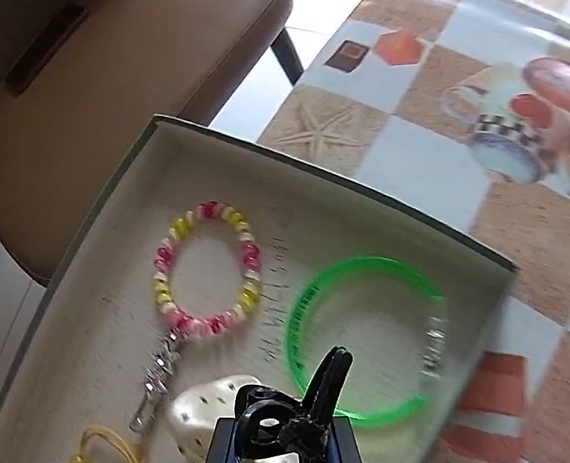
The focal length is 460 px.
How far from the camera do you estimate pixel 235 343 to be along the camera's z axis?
22.3 centimetres

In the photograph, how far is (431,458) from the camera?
0.600 ft

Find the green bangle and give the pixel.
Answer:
[359, 332]

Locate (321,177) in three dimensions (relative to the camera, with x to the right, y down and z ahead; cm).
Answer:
(1.7, -2.5, 21.4)

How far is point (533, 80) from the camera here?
0.776 feet

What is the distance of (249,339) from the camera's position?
0.22 m

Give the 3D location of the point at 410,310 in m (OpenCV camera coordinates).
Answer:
(0.058, 0.035, 0.205)

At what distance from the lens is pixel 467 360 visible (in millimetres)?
180

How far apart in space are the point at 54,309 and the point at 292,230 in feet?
0.47

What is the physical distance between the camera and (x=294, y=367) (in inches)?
7.93

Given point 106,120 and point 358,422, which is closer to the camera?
point 358,422

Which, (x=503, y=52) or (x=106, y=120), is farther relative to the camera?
(x=106, y=120)

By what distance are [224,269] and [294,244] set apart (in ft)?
0.13

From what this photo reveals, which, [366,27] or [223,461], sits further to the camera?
[366,27]

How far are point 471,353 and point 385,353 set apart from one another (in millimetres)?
40

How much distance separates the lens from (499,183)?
0.726 feet

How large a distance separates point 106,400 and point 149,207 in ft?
0.38

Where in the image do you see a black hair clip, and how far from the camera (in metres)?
(292, 417), 0.110 metres

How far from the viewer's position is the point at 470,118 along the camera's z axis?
0.24 m
